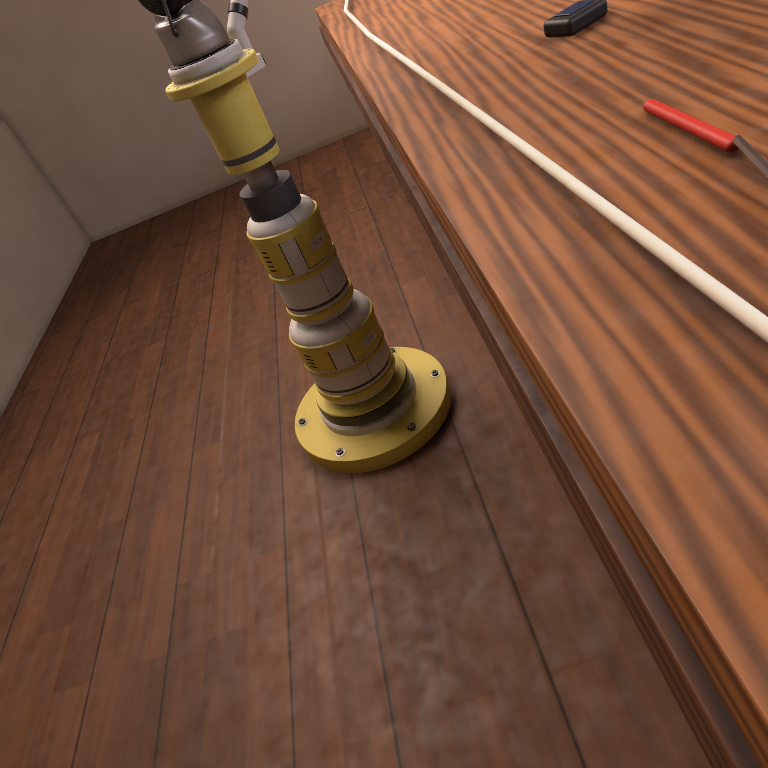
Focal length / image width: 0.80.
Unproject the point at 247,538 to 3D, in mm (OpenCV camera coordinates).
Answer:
(-320, 363, 1455)

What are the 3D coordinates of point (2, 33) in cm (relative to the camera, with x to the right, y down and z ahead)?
(-181.6, -166.8, 295.0)

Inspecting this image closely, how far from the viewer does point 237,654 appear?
123.1cm

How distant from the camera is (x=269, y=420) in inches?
69.51

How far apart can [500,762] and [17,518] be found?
1.545m

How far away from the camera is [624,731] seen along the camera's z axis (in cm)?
91.4

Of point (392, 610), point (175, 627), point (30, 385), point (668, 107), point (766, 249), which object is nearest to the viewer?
point (766, 249)

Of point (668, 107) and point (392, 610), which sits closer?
point (668, 107)

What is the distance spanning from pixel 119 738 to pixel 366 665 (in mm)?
503

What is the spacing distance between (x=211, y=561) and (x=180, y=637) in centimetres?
18.2

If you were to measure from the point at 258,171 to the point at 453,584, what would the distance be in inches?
34.59

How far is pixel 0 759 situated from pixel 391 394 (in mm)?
1096

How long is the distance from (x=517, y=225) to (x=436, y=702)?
0.815 metres

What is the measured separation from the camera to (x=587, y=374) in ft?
1.360

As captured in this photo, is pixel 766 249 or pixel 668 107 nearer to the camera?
pixel 766 249

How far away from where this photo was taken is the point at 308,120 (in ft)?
11.156

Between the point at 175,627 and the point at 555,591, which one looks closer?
the point at 555,591

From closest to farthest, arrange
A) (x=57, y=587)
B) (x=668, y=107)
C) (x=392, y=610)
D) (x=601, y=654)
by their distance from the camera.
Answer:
(x=668, y=107) → (x=601, y=654) → (x=392, y=610) → (x=57, y=587)

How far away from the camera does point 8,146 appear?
10.227ft

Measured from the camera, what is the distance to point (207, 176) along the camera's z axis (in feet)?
11.451

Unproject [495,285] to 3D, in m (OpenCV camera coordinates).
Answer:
(0.095, -0.084, 0.529)

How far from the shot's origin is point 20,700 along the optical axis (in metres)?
1.326

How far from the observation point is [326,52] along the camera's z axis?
3.218m
